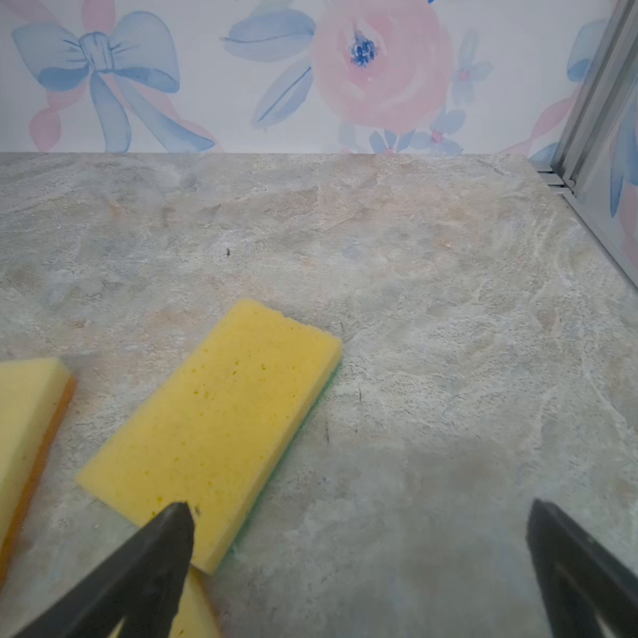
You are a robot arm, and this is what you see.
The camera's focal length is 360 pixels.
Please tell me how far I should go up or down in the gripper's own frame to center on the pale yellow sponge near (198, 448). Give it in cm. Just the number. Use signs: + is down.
+3.2
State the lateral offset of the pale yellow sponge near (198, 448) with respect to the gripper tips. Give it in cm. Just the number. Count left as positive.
+7.0
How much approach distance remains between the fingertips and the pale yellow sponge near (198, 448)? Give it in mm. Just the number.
57
